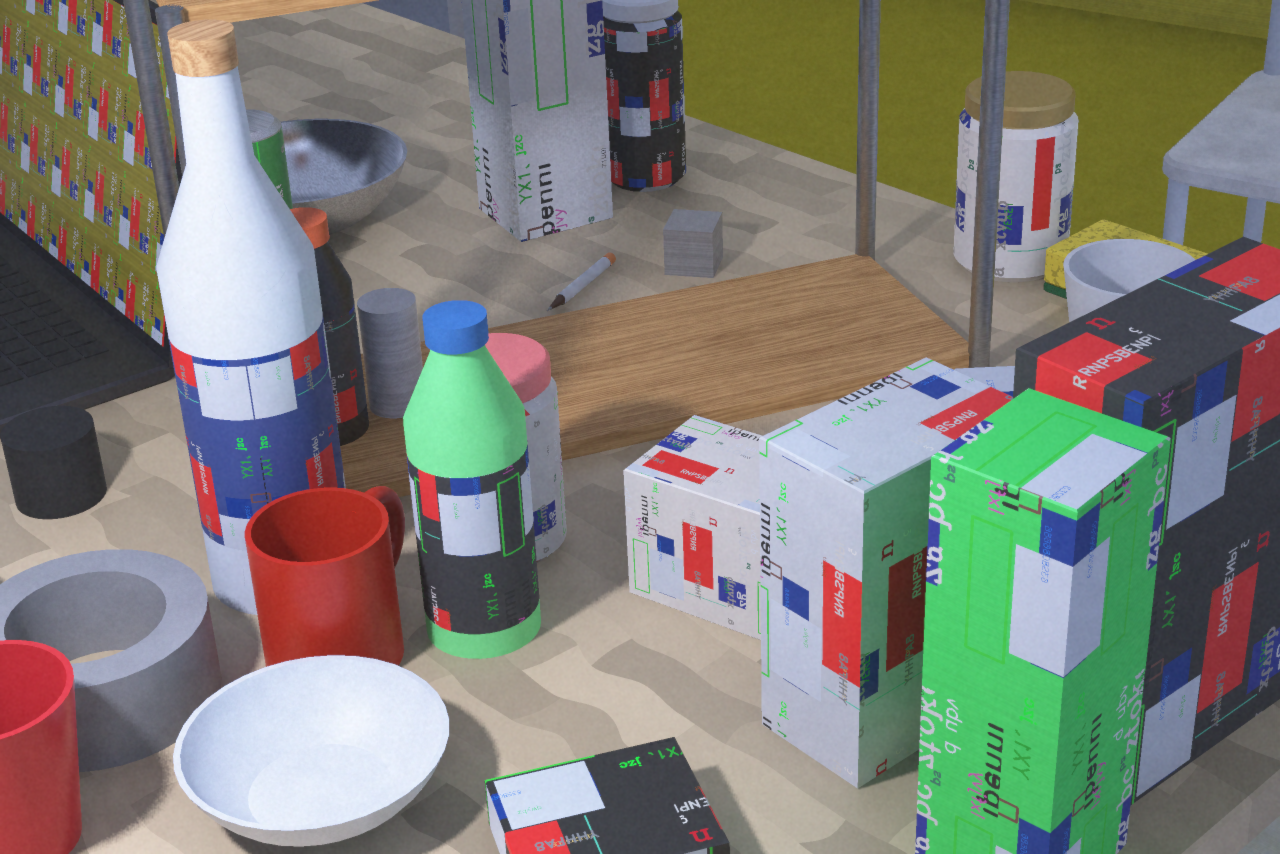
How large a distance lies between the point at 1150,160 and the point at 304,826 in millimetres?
3313

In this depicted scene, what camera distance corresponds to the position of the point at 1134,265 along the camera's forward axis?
121.2 cm

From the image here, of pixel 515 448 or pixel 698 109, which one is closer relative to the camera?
pixel 515 448

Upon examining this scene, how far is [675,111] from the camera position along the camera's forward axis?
146.3 cm

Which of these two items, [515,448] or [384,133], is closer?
[515,448]

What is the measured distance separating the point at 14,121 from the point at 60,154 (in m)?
0.082

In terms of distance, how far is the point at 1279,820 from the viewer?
224.5 cm

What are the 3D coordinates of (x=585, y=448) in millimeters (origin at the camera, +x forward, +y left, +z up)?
(1159, 32, -12)

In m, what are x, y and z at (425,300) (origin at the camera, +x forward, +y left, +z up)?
(1.345, 0.144, 0.085)

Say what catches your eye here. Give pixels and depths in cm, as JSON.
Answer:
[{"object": "cylinder", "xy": [390, 349], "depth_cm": 116.2}, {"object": "bottle", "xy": [240, 318], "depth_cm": 94.8}]

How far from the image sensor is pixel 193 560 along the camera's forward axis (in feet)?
3.548

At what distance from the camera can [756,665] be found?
98.1cm

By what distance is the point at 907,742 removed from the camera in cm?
91.1

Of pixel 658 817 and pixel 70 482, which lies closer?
pixel 658 817

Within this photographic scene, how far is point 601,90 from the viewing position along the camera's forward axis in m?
1.398

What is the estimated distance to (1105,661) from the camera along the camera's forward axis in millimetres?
779

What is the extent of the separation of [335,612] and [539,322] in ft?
1.248

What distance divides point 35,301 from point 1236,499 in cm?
83.0
